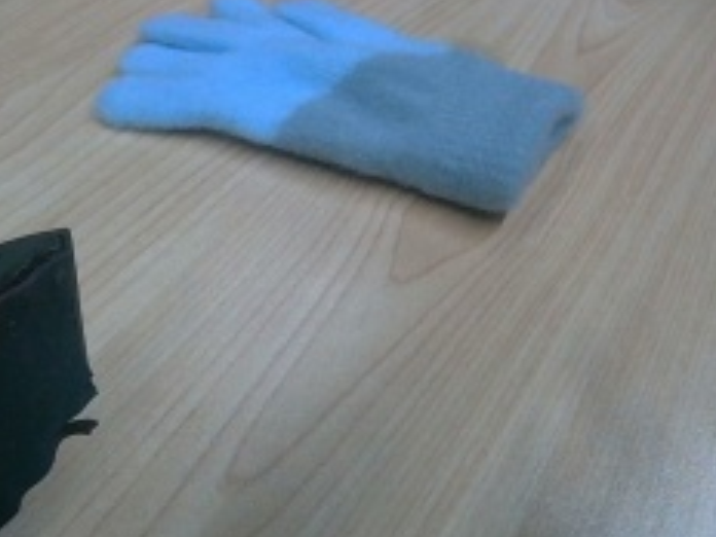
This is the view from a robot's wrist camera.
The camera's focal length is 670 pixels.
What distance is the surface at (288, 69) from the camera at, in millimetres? roughly 196 mm
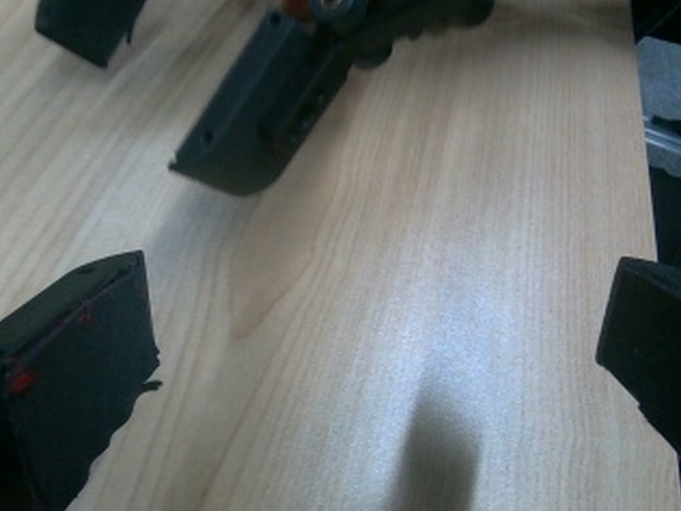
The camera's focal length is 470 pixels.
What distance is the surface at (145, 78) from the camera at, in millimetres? roughly 168 mm
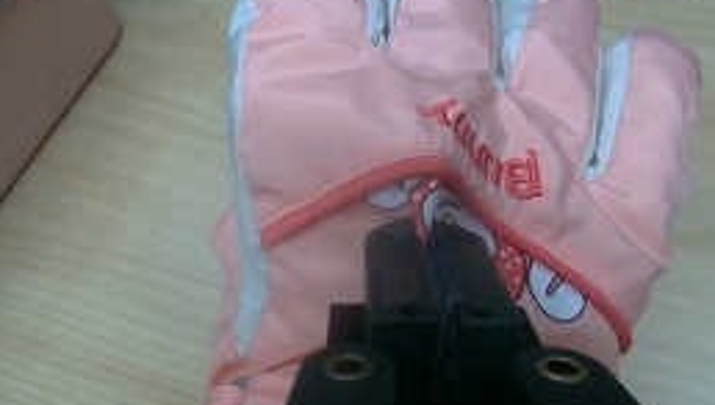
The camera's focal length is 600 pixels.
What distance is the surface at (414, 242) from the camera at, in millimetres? roughly 98 mm
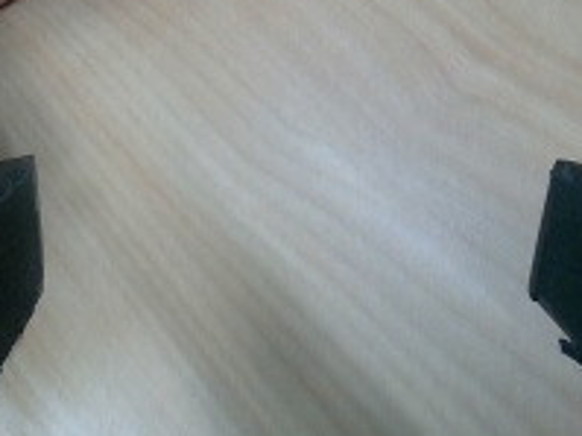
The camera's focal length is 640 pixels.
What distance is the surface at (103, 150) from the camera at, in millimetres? roughly 219 mm
